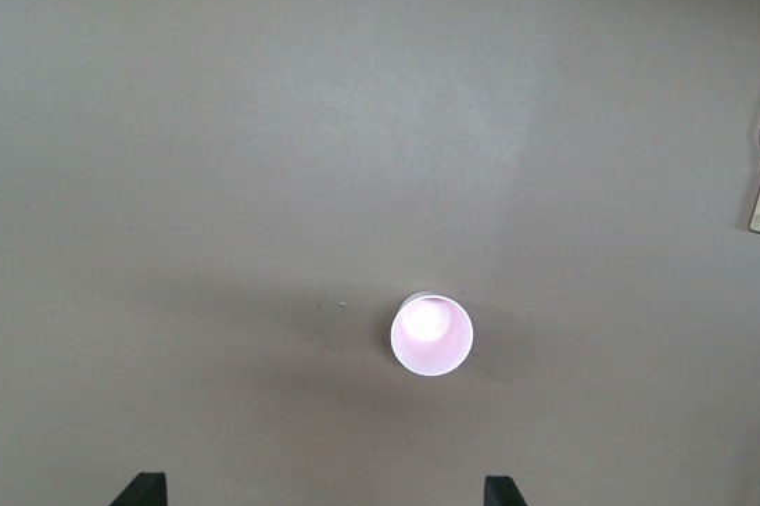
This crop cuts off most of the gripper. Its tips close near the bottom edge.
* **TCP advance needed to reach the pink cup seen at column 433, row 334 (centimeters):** 41.8
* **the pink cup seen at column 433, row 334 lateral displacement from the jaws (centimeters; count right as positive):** 8.7
